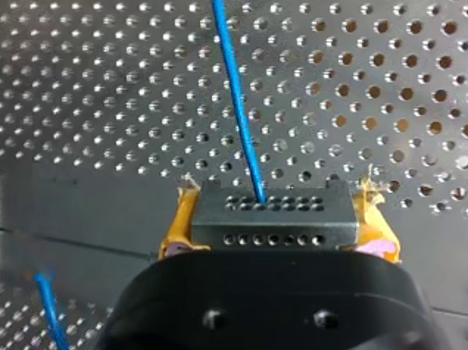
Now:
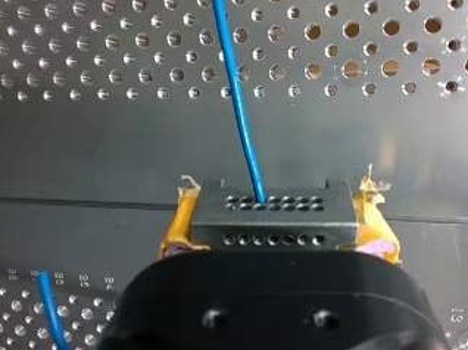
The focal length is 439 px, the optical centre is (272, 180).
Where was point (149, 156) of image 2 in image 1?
hidden
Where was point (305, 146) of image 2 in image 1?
hidden
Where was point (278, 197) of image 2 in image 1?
on the gripper
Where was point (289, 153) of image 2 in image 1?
hidden
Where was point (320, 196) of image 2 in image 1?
on the gripper
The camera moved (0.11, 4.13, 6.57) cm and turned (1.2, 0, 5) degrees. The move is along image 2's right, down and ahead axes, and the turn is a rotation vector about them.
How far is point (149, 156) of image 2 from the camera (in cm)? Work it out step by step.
In image 1: hidden, so can't triangulate
Depth by eye: about 27.3 cm
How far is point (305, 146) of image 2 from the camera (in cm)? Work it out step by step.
In image 1: hidden, so can't triangulate
Depth by eye: about 24.8 cm
